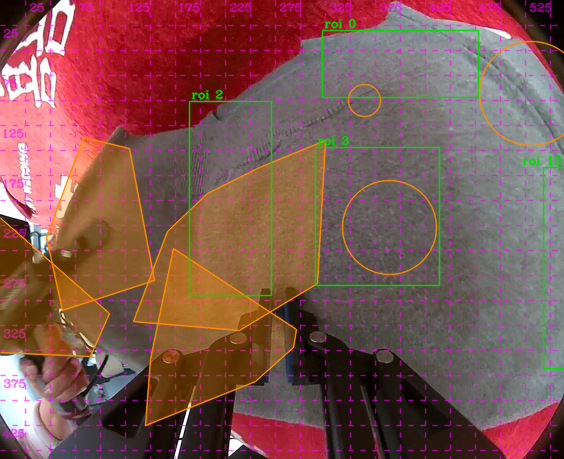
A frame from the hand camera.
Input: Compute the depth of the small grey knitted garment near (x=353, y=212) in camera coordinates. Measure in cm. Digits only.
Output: 12.6
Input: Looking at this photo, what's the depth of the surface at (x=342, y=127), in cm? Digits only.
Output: 13.6
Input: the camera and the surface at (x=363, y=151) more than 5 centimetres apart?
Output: yes
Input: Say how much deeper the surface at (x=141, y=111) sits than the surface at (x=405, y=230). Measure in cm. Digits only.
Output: 9.8
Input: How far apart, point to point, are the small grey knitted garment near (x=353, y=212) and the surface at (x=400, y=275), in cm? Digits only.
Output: 4.7
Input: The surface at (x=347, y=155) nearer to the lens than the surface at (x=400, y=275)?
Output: no
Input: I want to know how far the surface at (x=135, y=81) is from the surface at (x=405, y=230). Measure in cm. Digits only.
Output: 30.7
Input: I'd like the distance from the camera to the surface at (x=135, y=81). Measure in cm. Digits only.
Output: 16.3
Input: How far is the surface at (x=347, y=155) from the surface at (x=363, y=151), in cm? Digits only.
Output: 1.1
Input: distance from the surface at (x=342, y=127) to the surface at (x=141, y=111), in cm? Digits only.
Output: 25.5
